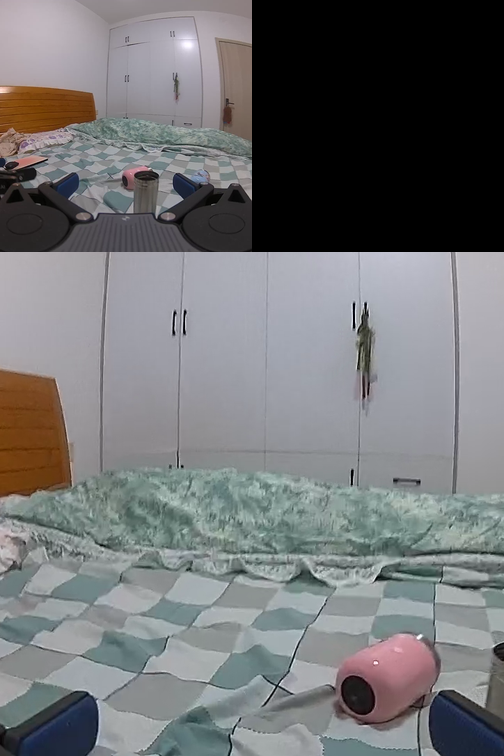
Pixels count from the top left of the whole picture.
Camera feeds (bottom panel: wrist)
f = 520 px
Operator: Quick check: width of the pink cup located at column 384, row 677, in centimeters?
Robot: 8.2 centimeters
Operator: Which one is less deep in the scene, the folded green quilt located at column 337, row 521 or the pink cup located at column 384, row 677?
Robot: The pink cup
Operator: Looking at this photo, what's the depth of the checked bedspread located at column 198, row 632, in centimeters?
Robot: 78.9 centimeters
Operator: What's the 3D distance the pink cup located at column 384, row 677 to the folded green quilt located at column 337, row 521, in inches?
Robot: 28.4 inches
